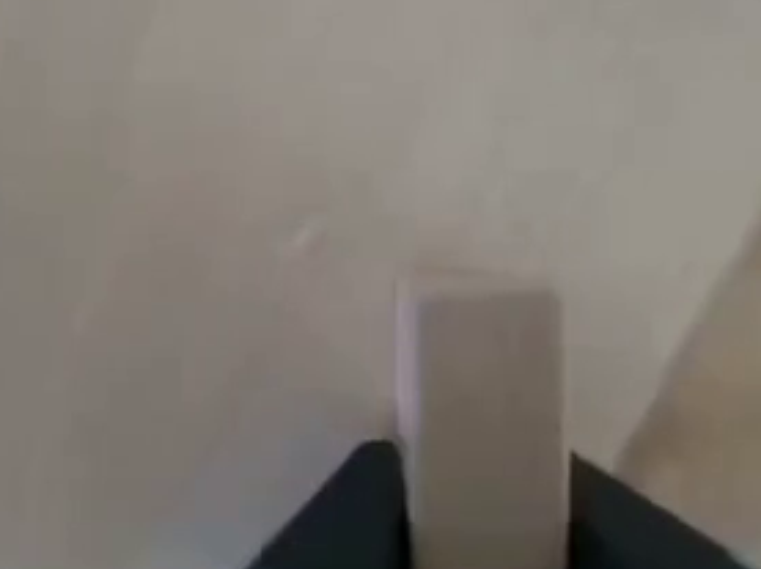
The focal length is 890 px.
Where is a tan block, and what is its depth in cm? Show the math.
Pixel: (482, 509)
Edges: (413, 563), (564, 563)
Size in pixels = 564 − 413 = 151 px
Real size ≈ 1.4 cm
Distance = focal length × real size ÷ size in pixels = 890 × 1.4 ÷ 151 = 8.3 cm
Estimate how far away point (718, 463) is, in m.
0.12
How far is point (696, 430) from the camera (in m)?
0.12
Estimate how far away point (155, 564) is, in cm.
10.2
